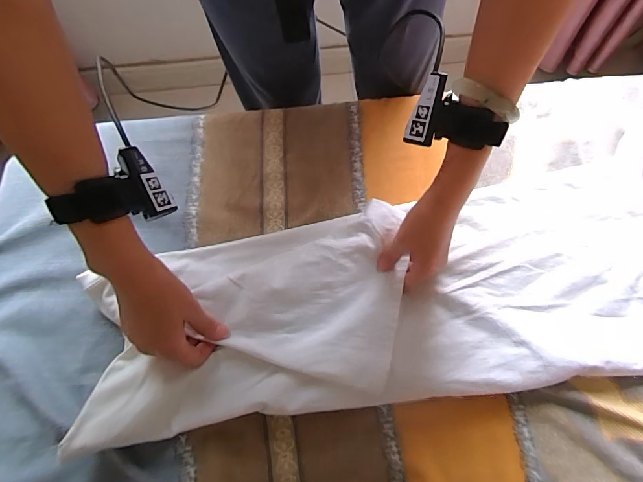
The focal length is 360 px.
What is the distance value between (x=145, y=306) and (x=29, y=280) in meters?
0.226

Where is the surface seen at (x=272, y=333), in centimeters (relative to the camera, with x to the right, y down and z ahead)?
(-5.3, 10.3, 41.0)

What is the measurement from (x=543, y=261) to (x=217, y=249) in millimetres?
400

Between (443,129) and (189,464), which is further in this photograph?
(189,464)

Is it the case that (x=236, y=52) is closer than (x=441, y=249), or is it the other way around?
(x=441, y=249)

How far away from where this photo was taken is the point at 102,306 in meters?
0.449

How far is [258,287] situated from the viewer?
1.407ft

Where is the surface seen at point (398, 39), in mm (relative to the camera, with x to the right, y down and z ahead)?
(105, -271, 477)

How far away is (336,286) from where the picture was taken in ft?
1.376

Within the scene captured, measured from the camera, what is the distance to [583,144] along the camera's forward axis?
1.582 feet

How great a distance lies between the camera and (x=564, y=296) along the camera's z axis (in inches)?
15.56

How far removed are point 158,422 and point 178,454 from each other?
1.71 inches

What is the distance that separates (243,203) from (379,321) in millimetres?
237

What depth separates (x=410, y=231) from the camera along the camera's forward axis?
380 mm

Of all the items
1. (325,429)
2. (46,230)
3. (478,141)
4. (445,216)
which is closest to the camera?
(478,141)

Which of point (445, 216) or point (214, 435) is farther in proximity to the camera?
point (214, 435)

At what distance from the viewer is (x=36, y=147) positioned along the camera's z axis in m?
0.297

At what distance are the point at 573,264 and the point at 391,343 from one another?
237mm

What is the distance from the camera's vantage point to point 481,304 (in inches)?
15.85

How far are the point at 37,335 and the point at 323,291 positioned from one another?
0.337 metres

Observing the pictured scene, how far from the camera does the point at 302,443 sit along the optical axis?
1.295 feet

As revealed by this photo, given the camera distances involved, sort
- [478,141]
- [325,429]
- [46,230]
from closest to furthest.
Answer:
1. [478,141]
2. [325,429]
3. [46,230]

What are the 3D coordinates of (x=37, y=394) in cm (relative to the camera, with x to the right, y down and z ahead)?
(-31.2, 17.1, 43.6)
